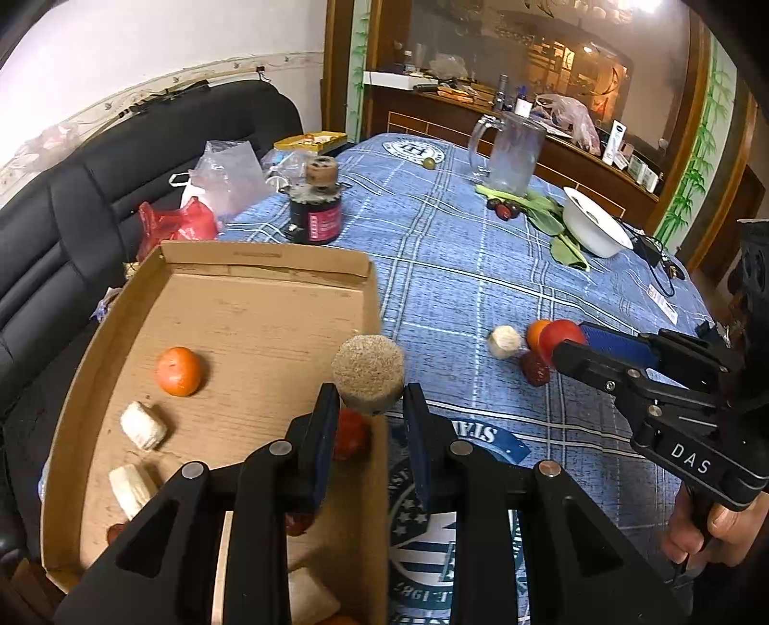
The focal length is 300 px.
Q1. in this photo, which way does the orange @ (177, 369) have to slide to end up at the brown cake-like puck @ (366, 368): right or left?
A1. Right.

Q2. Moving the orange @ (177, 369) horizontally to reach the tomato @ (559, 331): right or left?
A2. Right.

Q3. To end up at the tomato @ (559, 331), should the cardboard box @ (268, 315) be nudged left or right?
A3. Right.

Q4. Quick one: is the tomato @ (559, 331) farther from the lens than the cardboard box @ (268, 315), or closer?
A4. Closer.

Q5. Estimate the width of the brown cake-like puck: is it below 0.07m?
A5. Yes.

